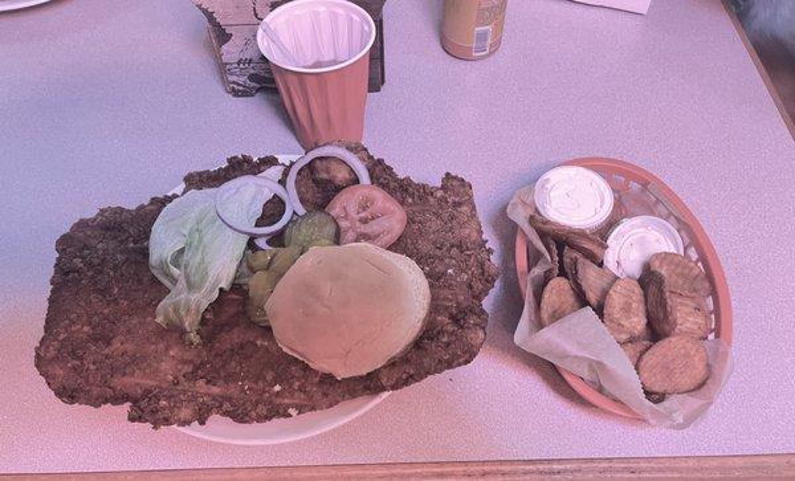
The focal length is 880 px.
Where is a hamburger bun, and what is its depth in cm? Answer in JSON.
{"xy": [349, 308], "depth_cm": 52.3}
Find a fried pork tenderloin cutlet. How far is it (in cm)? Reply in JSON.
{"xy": [235, 347], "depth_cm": 55.2}
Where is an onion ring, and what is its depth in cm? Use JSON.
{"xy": [318, 154], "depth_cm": 59.9}
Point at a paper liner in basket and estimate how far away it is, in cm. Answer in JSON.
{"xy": [595, 339], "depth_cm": 56.0}
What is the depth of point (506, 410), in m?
0.604
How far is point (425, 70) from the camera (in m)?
0.785
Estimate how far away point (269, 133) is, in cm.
74.0
